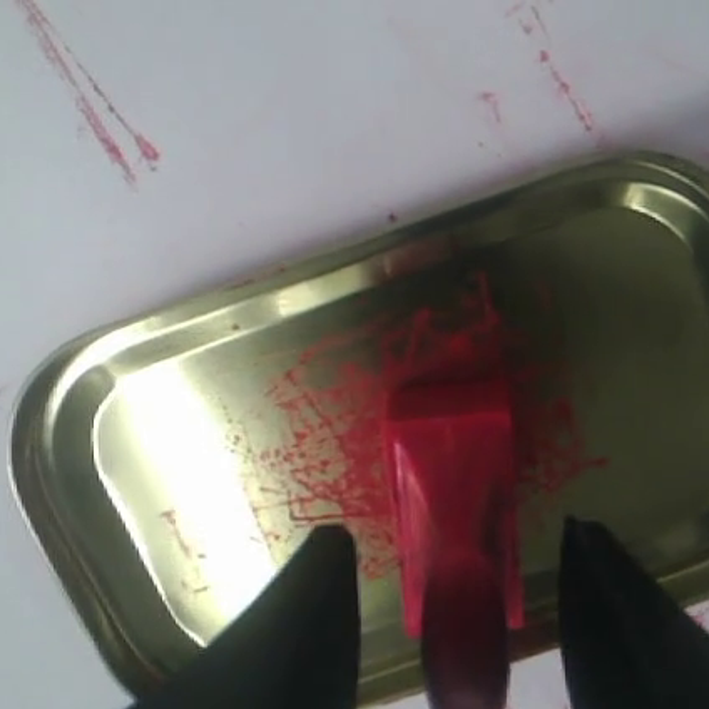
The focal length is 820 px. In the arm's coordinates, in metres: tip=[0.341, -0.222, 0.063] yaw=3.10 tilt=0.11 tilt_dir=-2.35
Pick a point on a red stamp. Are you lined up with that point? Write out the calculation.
Red stamp: at (448, 452)
Where the gripper would land: (458, 583)
Gap right in the image ≈ -0.001 m
Gap up in the image ≈ 0.014 m
Image right, in the arm's axes = (cos(yaw), sin(yaw)) = (cos(3.10), sin(3.10)) = (-0.999, 0.042)
Image up, in the arm's axes = (-sin(yaw), cos(yaw)) = (-0.042, -0.999)
Move = gap right × image right + gap up × image up = -0.001 × (-0.999, 0.042) + 0.014 × (-0.042, -0.999) = (0.000, -0.014) m
New position = tip + move = (0.341, -0.222) + (0.000, -0.014) = (0.341, -0.236) m
Distance to move = √(0.000² + (-0.014)²) = 0.014 m
Lined up (within 0.02 m)? 0.014 < 0.02, so yes
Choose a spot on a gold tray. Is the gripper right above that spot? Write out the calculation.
Gold tray: at (666, 335)
Where the gripper would land: (458, 583)
Gap right in the image ≈ 0.041 m
Gap up in the image ≈ 0.028 m
Image right, in the arm's axes = (cos(yaw), sin(yaw)) = (cos(3.10), sin(3.10)) = (-0.999, 0.042)
Image up, in the arm's axes = (-sin(yaw), cos(yaw)) = (-0.042, -0.999)
Move = gap right × image right + gap up × image up = 0.041 × (-0.999, 0.042) + 0.028 × (-0.042, -0.999) = (-0.042, -0.026) m
New position = tip + move = (0.341, -0.222) + (-0.042, -0.026) = (0.299, -0.248) m
Distance to move = √((-0.042)² + (-0.026)²) = 0.049 m
Lined up (within 0.02 m)? 0.049 ≥ 0.02, so no
